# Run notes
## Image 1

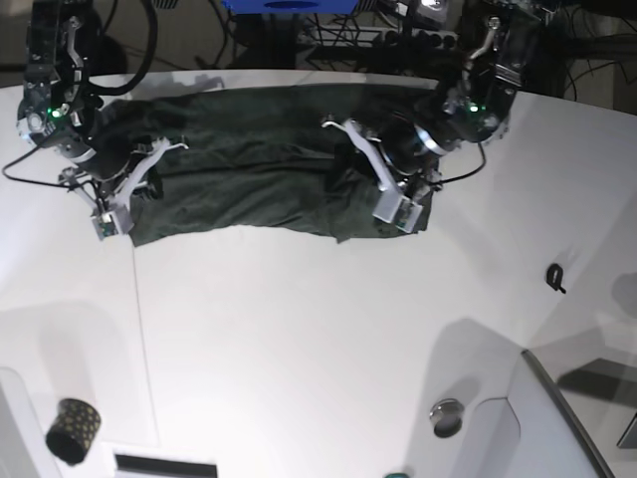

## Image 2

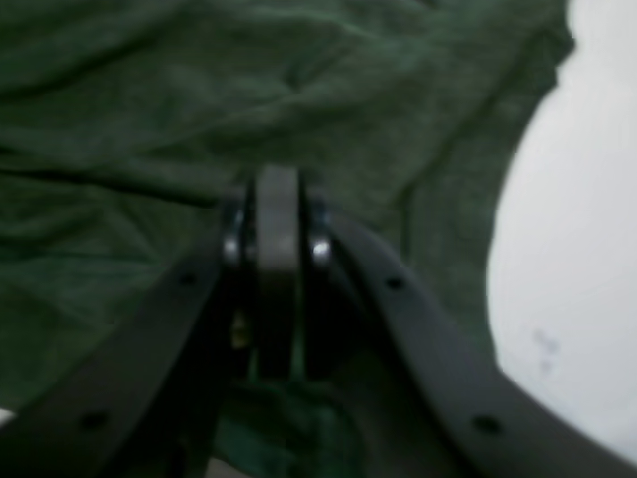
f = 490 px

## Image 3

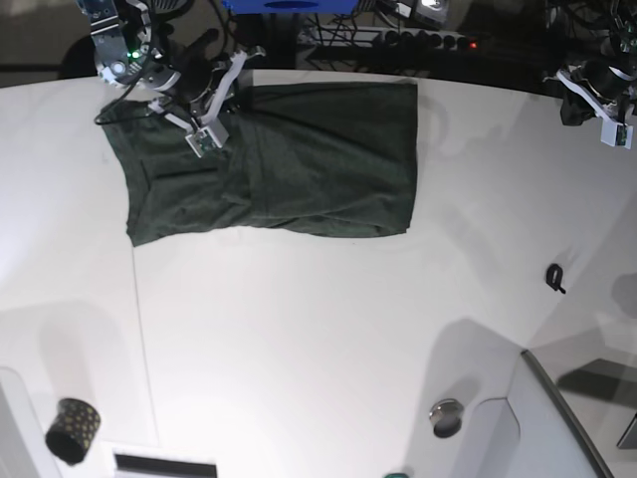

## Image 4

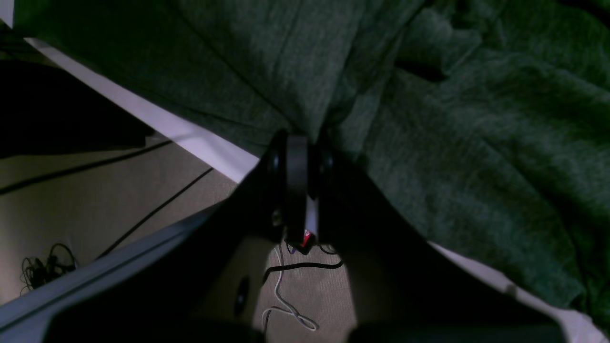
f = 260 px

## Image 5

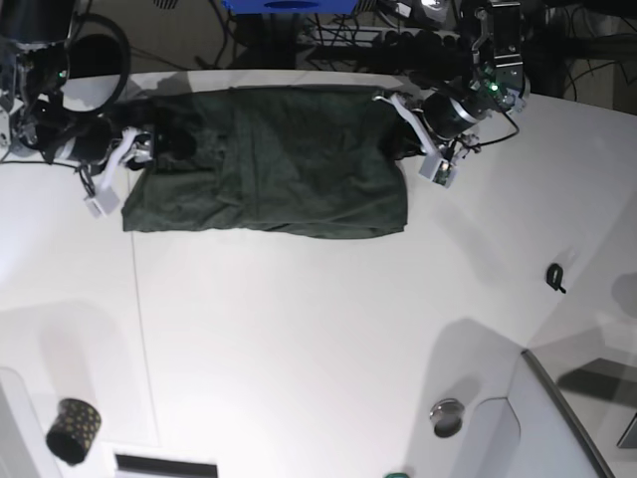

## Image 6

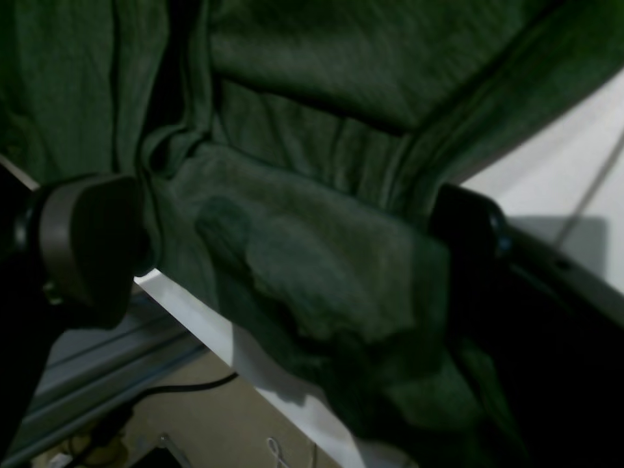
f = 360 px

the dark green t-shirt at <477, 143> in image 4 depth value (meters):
0.105
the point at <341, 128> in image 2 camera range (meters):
0.192
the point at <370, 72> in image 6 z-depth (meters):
0.087
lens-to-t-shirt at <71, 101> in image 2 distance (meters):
0.196
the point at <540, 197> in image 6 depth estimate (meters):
0.091
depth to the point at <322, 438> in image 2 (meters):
0.197
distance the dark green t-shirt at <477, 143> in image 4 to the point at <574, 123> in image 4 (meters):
0.034
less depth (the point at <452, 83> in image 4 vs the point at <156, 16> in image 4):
point at <452, 83> in image 4
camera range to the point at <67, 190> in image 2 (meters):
0.199
